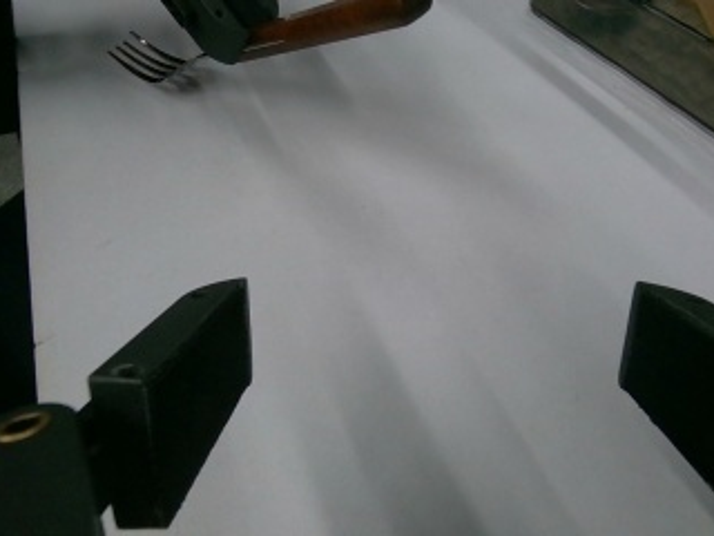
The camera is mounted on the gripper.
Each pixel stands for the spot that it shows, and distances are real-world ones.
The spot at (561, 231) is how far from the spot at (141, 510)? Answer in a sentence.
It's about 15.1 cm.
Please tell me the depth of the spot at (141, 510) as seen from the camera. Tell me briefly.
6.8 cm from the camera.
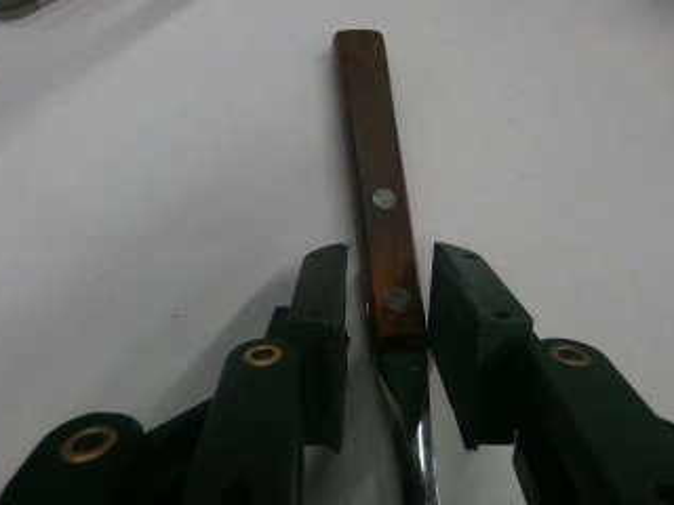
The spot at (388, 163) is how far from the spot at (390, 137)? Answer in a sentence.
It's about 0.8 cm.
Please tell me the depth of the spot at (569, 331) as seen from the camera. Tell me briefly.
11.6 cm from the camera.
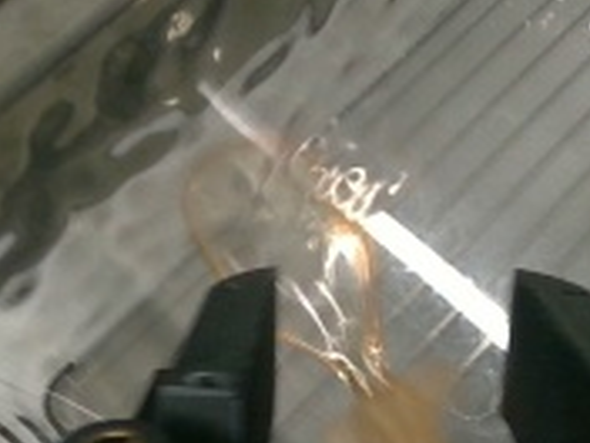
The spot at (92, 35) is how far from the spot at (484, 8)? Answer in a sentence.
It's about 12.0 cm.
Please tell me the depth of the spot at (92, 35) as seen from the camera. Tell me briefly.
12.3 cm from the camera.
